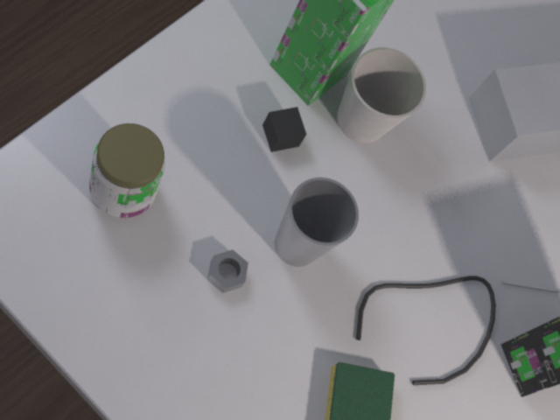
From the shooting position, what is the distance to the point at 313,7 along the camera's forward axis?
3.270 ft

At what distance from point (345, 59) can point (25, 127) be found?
0.977 metres

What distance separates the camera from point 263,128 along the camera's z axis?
43.50 inches

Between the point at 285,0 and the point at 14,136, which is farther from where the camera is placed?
the point at 14,136

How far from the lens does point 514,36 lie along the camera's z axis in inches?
48.84

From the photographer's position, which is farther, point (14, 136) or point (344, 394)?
point (14, 136)

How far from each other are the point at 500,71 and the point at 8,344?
1038 millimetres

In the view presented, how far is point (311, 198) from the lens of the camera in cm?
101.3

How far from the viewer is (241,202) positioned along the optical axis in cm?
106.9

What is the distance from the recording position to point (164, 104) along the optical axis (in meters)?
1.088

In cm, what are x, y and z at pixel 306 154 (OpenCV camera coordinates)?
(3.1, -6.5, 110.9)

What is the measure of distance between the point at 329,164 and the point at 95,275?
11.86 inches

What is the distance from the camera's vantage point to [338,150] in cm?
112.1

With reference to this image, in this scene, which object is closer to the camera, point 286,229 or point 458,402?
point 286,229

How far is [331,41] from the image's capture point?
101.2 cm

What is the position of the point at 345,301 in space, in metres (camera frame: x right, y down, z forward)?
(0.073, 0.102, 1.057)

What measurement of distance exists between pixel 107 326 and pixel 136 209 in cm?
12.7
